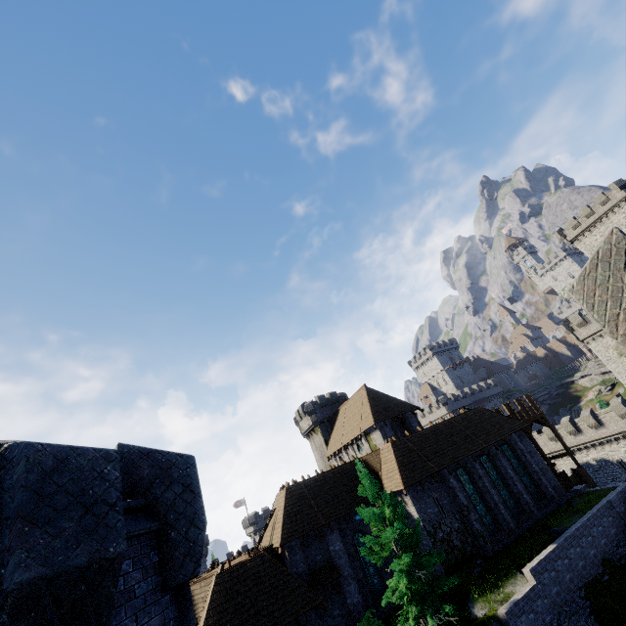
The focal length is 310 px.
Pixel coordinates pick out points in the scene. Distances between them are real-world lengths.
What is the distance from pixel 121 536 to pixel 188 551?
177 cm

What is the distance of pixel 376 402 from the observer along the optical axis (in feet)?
126

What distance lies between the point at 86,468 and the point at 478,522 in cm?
2802

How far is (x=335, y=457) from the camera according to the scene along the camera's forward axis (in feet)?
147

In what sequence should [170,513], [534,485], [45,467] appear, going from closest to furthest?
[45,467] < [170,513] < [534,485]

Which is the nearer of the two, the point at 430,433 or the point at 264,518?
the point at 430,433

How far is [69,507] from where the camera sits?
3232 mm

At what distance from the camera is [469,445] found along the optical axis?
26812mm

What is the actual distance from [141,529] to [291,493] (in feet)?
74.0

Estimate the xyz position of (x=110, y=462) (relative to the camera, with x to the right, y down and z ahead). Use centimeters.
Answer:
(-258, 190, 398)

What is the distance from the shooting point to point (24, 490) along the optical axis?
2891 mm

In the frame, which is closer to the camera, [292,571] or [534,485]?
[292,571]

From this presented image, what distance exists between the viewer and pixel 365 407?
38719 mm

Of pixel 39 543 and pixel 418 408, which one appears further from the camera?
pixel 418 408

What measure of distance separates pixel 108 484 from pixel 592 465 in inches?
2342

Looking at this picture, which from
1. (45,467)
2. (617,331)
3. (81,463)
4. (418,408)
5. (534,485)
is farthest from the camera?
(418,408)

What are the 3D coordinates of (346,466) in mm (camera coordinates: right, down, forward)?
(2919, 13243, 27078)

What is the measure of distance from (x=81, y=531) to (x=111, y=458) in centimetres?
90

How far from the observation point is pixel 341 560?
70.7 ft

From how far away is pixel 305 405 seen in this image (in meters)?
49.9

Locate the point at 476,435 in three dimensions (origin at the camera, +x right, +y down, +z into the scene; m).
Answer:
(14.64, 10.97, 27.97)

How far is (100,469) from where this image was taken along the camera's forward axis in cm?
379

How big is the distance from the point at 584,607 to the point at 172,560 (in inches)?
979
